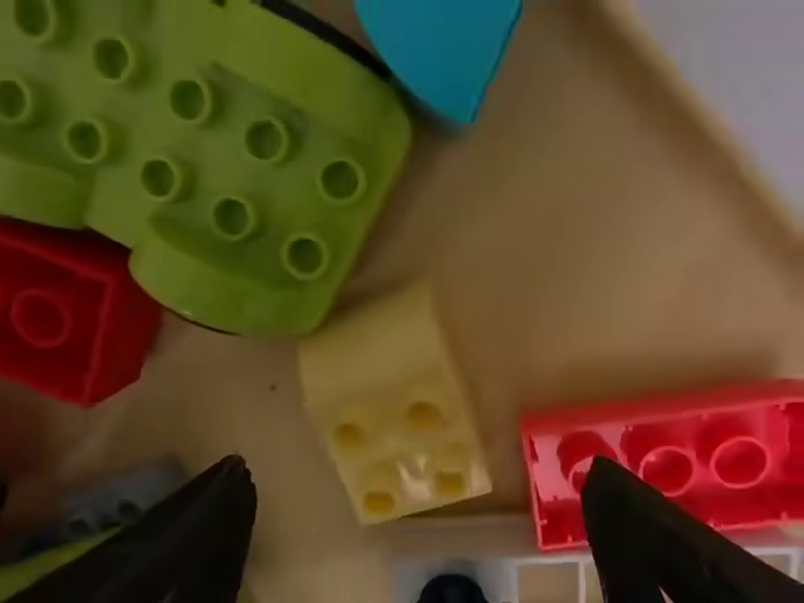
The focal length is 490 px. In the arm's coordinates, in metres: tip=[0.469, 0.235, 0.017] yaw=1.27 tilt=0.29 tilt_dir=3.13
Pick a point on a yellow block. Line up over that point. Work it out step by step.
Yellow block: at (396, 408)
Spot straight below the gripper: (421, 445)
Offset right in the image ≈ -0.006 m
Offset up in the image ≈ 0.010 m
Image right, in the arm's axes = (cos(yaw), sin(yaw)) = (cos(1.27), sin(1.27)) = (0.296, 0.955)
Image up, in the arm's axes = (-sin(yaw), cos(yaw)) = (-0.955, 0.296)
Move = offset right · image right + offset up · image up = -0.006 · (0.296, 0.955) + 0.010 · (-0.955, 0.296) = (-0.011, -0.003) m
Goal = tip + move = (0.469, 0.235) + (-0.011, -0.003) = (0.458, 0.232) m
Distance to move = √((-0.011)² + (-0.003)²) = 0.011 m
Lined up before the move (within 0.02 m)? 0.011 < 0.02, so yes
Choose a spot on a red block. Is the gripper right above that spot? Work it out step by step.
Red block: at (666, 459)
Spot straight below the gripper: (421, 445)
Offset right in the image ≈ 0.056 m
Offset up in the image ≈ -0.004 m
Image right, in the arm's axes = (cos(yaw), sin(yaw)) = (cos(1.27), sin(1.27)) = (0.296, 0.955)
Image up, in the arm's axes = (-sin(yaw), cos(yaw)) = (-0.955, 0.296)
Move = offset right · image right + offset up · image up = 0.056 · (0.296, 0.955) + (-0.004) · (-0.955, 0.296) = (0.020, 0.052) m
Goal = tip + move = (0.469, 0.235) + (0.020, 0.052) = (0.489, 0.287) m
Distance to move = √(0.020² + 0.052²) = 0.056 m
Lined up (within 0.02 m)? 0.056 ≥ 0.02, so no
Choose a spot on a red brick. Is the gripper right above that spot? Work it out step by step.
Red brick: at (68, 313)
Spot straight below the gripper: (421, 445)
Offset right in the image ≈ -0.074 m
Offset up in the image ≈ 0.032 m
Image right, in the arm's axes = (cos(yaw), sin(yaw)) = (cos(1.27), sin(1.27)) = (0.296, 0.955)
Image up, in the arm's axes = (-sin(yaw), cos(yaw)) = (-0.955, 0.296)
Move = offset right · image right + offset up · image up = -0.074 · (0.296, 0.955) + 0.032 · (-0.955, 0.296) = (-0.052, -0.061) m
Goal = tip + move = (0.469, 0.235) + (-0.052, -0.061) = (0.417, 0.174) m
Distance to move = √((-0.052)² + (-0.061)²) = 0.080 m
Lined up (within 0.02 m)? 0.080 ≥ 0.02, so no
